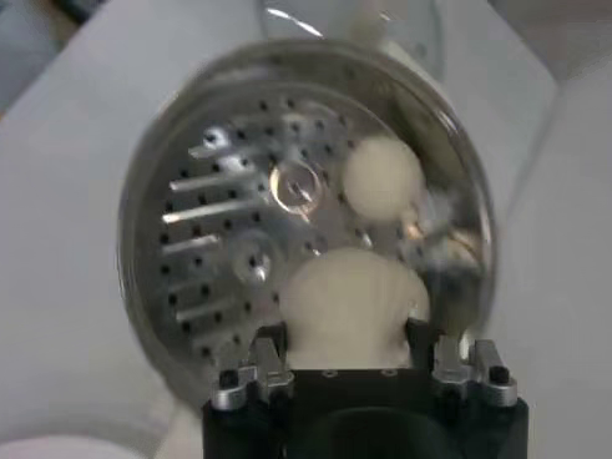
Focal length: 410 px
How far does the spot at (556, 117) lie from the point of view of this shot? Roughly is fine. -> 0.70m
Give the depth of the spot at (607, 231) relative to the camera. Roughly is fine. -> 0.50m
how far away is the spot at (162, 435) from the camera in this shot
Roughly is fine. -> 0.44m
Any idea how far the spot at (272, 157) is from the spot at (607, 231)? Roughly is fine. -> 0.44m
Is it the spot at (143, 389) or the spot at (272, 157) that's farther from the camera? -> The spot at (143, 389)
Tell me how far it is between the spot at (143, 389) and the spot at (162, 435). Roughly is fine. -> 0.05m
